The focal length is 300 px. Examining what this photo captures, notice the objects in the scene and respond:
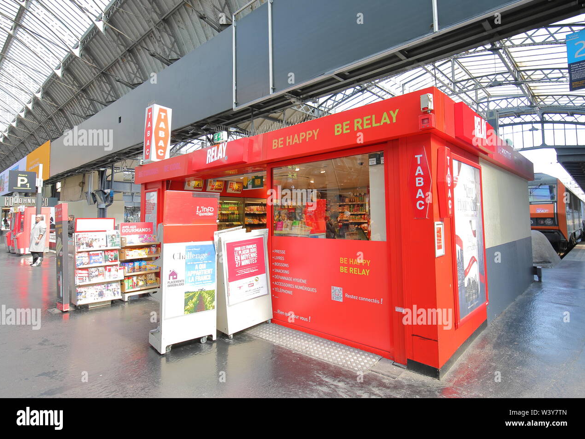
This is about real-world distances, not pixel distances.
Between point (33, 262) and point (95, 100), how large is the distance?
9.84m

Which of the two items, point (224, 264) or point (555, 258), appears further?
point (555, 258)

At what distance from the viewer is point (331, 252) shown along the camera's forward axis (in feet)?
13.5

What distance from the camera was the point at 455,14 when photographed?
358 centimetres

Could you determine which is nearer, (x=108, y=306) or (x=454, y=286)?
(x=454, y=286)

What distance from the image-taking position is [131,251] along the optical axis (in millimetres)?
6554

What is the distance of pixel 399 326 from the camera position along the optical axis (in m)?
3.41

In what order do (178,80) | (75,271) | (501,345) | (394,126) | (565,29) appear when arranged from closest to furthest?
1. (394,126)
2. (501,345)
3. (75,271)
4. (178,80)
5. (565,29)

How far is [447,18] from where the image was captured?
365cm

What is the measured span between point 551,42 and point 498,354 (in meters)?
17.5

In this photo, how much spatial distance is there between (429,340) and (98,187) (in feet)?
55.8

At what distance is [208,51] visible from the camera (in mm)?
7499

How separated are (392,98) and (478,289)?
115 inches

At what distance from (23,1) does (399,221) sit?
18.3m

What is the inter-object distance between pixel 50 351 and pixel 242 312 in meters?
2.49

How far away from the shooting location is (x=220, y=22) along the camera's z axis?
8043 millimetres

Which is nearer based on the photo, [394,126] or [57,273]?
[394,126]

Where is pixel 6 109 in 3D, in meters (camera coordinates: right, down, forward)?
(-25.68, -9.85, 26.49)

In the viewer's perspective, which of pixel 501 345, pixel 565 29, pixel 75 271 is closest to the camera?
pixel 501 345

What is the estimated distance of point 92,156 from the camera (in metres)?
13.5

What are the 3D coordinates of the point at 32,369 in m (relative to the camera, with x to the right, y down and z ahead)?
(-2.91, 1.68, 3.30)

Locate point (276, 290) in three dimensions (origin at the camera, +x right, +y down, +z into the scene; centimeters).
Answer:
(-26, 116, 483)

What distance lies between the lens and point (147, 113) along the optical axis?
26.1 ft
